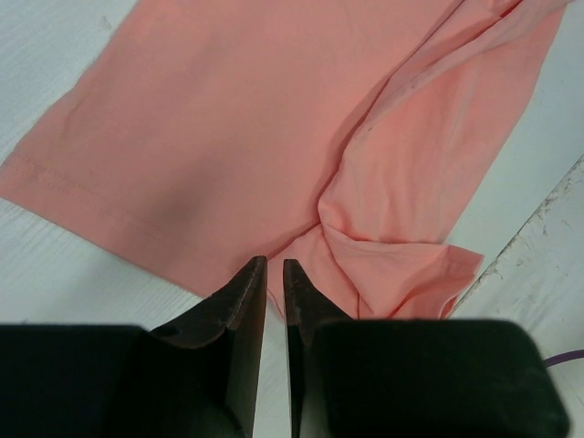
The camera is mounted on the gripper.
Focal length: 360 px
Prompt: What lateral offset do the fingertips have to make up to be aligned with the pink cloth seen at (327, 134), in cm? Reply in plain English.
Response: Should be 3.2 cm to the right.

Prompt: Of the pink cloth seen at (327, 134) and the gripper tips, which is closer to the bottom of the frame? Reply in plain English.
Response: The gripper tips are closer to the bottom edge than the pink cloth seen at (327, 134).

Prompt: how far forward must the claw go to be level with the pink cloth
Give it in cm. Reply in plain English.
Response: About 12.9 cm, forward only.

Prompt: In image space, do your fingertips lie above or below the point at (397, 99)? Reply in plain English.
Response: The fingertips appear below the point at (397, 99) in the 2D image.

